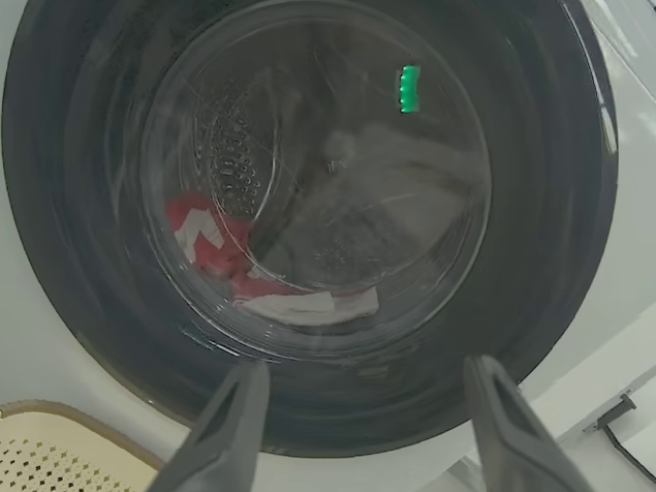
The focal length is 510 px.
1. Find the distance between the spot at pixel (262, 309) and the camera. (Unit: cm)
48.6 centimetres
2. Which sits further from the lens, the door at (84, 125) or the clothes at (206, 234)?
The clothes
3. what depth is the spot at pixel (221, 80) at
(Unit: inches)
17.2 inches
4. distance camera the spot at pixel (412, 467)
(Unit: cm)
49.1 centimetres
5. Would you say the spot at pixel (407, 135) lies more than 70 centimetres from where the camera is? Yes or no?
No
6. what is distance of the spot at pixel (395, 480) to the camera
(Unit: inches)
19.6 inches
